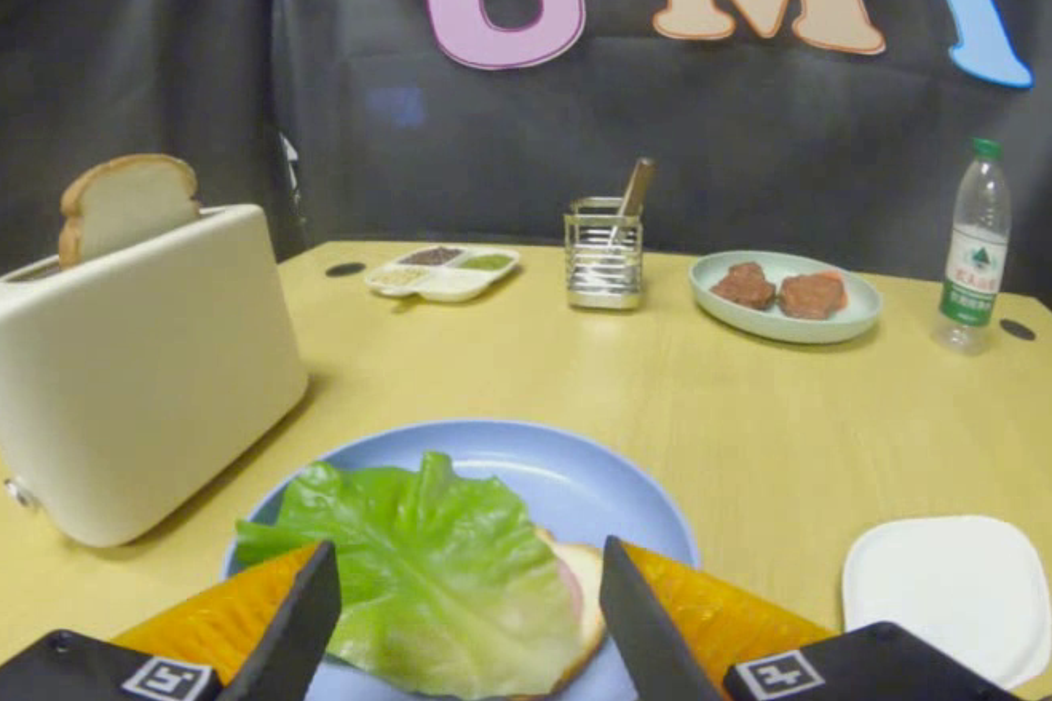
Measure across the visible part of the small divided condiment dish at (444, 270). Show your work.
Actual span ≈ 18.6 cm
Edges: (367, 273), (510, 273)
Span in pixels = 510 - 367 = 143 px
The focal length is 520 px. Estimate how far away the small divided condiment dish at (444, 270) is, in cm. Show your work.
Distance from the camera = focal length · actual span / span in pixels = 520 · 18.6 / 143 = 67.6 cm
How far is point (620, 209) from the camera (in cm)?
51.5
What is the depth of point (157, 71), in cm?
60.5
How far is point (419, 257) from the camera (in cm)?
71.6
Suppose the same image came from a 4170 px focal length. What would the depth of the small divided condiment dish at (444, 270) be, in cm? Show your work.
Distance from the camera = focal length · actual span / span in pixels = 4170 · 18.6 / 143 = 542.4 cm
